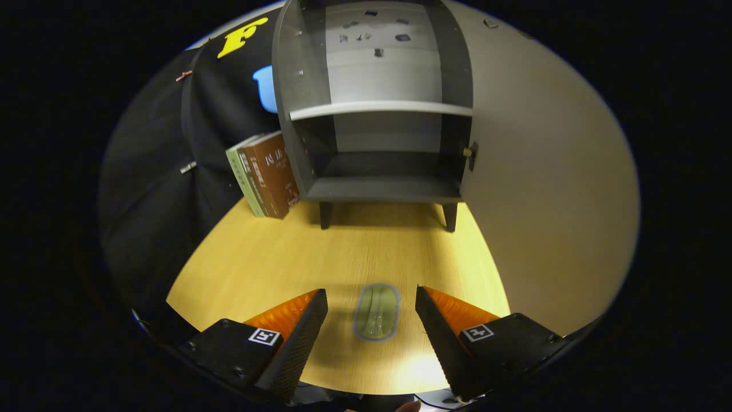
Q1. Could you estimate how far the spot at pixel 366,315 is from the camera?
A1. Looks like 27.8 cm.

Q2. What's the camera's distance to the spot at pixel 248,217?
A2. Its depth is about 54.0 cm.

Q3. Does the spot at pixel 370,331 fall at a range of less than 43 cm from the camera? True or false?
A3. true

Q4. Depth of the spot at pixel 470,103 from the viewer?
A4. It's roughly 26.8 cm from the lens.

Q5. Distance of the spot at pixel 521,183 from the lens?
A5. It's roughly 16.0 cm from the lens.

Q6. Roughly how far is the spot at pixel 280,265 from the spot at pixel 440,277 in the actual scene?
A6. 34.4 cm

